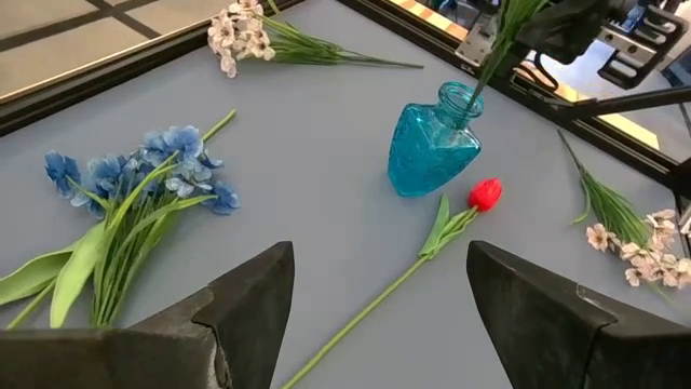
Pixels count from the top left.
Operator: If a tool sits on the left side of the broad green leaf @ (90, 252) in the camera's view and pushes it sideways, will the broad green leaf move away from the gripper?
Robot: no
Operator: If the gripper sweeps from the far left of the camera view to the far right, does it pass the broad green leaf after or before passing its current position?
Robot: before
